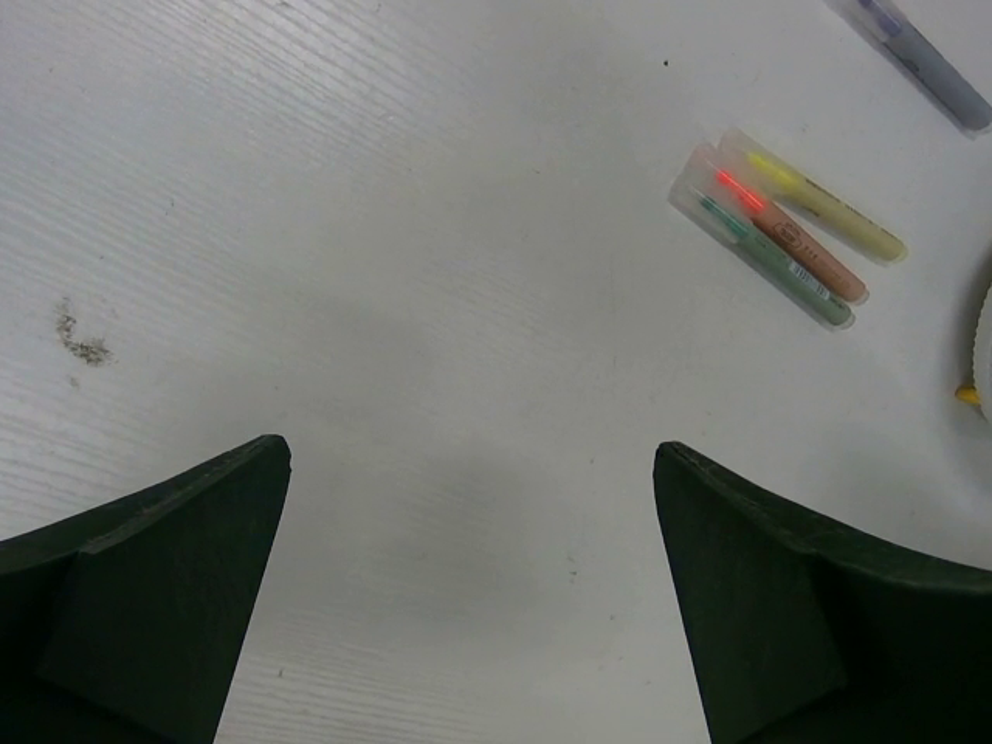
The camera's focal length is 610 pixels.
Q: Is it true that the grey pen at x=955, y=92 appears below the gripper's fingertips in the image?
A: no
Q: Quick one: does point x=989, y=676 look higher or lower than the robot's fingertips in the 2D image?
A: lower
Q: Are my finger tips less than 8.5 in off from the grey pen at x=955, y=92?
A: no
